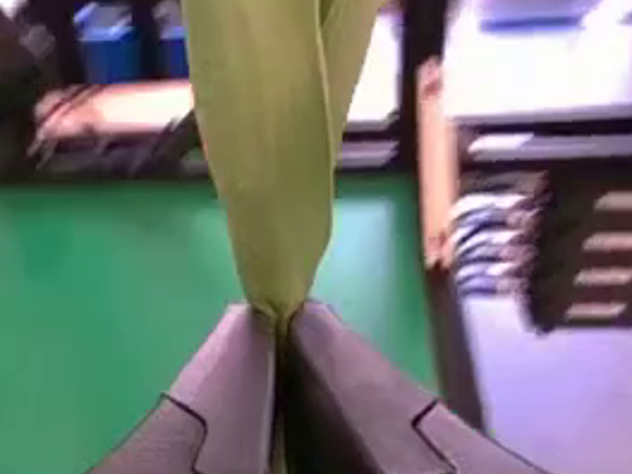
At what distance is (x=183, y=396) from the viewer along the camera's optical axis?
7.8 centimetres

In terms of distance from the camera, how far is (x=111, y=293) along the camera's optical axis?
597 millimetres

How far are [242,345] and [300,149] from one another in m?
0.030

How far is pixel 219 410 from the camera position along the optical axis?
7.5 centimetres

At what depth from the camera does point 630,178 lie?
0.683m

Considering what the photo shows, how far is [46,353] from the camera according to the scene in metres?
0.547

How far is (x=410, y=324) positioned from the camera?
57.3cm

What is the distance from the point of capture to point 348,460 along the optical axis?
70 millimetres

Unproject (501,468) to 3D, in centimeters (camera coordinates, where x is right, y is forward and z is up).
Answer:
(1.5, 6.9, -1.9)

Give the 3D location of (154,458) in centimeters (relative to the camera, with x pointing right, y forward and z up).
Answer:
(-1.4, 6.4, -1.9)

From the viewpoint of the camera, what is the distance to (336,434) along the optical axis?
74mm

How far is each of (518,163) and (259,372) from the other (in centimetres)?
62.6

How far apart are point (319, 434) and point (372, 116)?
0.657m

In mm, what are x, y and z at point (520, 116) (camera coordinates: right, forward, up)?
(175, 713, 107)

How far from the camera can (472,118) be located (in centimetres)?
69.0
